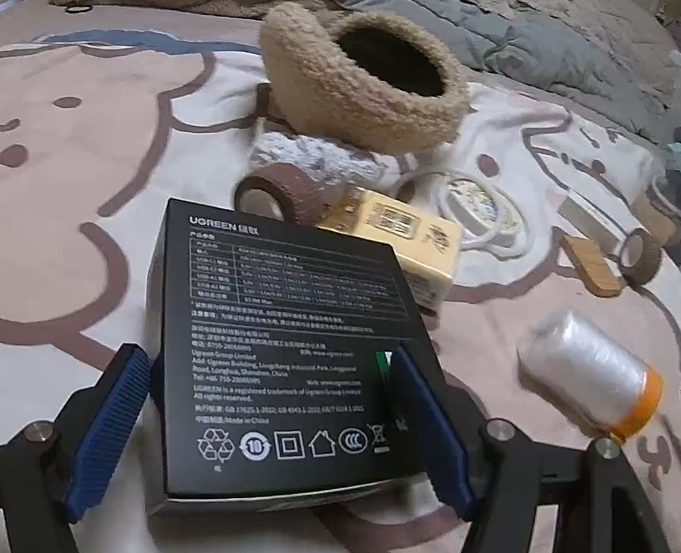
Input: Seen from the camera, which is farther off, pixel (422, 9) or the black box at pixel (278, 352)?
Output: It would be pixel (422, 9).
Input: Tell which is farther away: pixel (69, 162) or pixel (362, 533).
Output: Pixel (69, 162), I'd say.
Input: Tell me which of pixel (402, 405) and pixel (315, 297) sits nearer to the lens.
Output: Pixel (402, 405) is the nearer one.
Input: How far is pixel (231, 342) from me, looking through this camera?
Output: Looks like 10.5 cm.
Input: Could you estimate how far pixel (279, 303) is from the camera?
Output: Roughly 12.2 cm.
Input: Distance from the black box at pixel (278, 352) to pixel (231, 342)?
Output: About 1.3 cm, straight-line.
